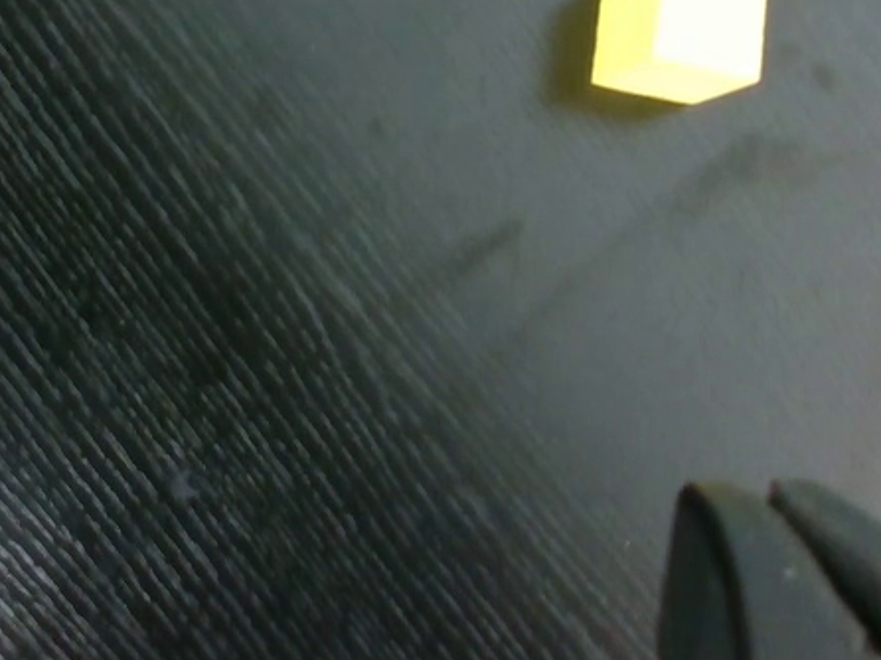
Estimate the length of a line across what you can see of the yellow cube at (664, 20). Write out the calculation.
Physical size ≈ 4.6 cm
Edge pixels: (601, 13), (764, 33)
Size in pixels = √((764 − 601)² + (33 − 13)²) = 164 px
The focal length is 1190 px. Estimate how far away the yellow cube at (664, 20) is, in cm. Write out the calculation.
Depth = focal length × physical size ÷ size in pixels = 1190 × 4.6 ÷ 164 = 33.4 cm
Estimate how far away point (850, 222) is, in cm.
39.0
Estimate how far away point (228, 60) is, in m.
0.335
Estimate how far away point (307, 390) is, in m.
0.335
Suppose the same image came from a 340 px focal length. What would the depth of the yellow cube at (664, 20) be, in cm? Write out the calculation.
Depth = focal length × physical size ÷ size in pixels = 340 × 4.6 ÷ 164 = 9.5 cm
